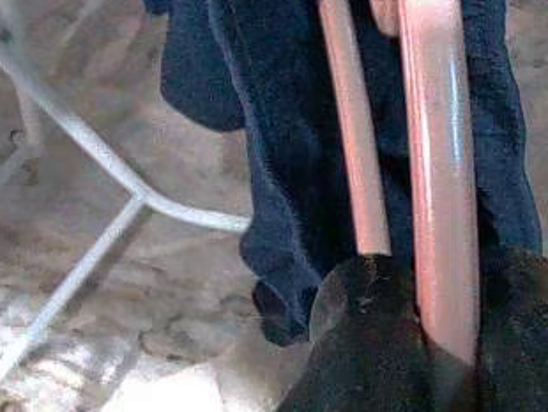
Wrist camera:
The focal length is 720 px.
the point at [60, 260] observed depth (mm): 1016
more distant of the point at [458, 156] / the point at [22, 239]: point at [22, 239]
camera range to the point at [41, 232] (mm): 1055
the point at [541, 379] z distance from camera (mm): 62
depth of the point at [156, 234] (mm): 1022
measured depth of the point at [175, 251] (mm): 996
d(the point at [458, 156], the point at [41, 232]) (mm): 1040
